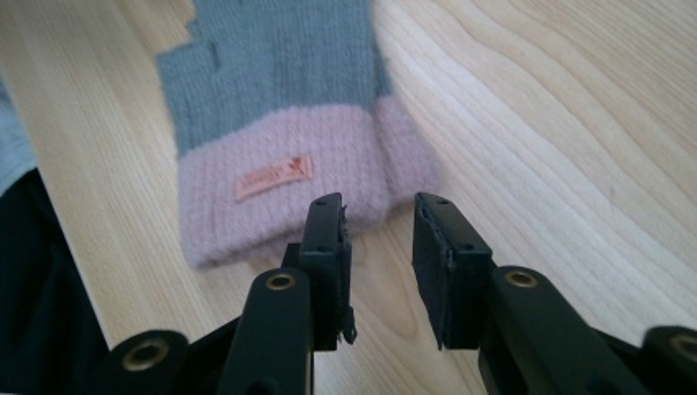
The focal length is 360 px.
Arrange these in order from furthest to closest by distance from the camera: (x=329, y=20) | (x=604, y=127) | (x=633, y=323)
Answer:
(x=329, y=20) > (x=604, y=127) > (x=633, y=323)

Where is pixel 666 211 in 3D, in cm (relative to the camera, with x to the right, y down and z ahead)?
(13.1, 0.6, 14.6)

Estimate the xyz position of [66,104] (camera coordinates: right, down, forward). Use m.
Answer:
(-0.162, -0.054, 0.205)

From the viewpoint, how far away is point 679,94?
157 millimetres

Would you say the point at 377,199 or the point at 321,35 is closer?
the point at 377,199

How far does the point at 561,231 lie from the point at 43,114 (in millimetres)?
279

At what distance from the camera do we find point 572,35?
17.2 centimetres

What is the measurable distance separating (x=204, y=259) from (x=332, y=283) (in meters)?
0.095

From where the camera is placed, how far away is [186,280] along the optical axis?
0.166 metres

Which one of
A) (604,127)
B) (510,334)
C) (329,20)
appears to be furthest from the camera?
(329,20)

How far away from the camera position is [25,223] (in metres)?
0.206

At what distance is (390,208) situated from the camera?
15.6 centimetres

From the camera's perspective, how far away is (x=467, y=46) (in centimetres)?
17.8

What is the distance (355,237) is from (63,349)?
0.163 m

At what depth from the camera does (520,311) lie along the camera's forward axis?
0.061m

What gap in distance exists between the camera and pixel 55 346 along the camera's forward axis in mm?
181

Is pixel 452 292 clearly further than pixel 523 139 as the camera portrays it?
No

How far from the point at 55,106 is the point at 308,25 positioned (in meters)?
0.156

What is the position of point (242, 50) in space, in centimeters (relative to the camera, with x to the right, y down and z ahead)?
(-5.4, -7.6, 18.4)

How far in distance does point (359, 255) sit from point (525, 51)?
12.7 cm

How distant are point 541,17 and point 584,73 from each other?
1.43 inches

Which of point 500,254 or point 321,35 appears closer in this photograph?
point 500,254

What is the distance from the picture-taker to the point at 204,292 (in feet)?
0.534
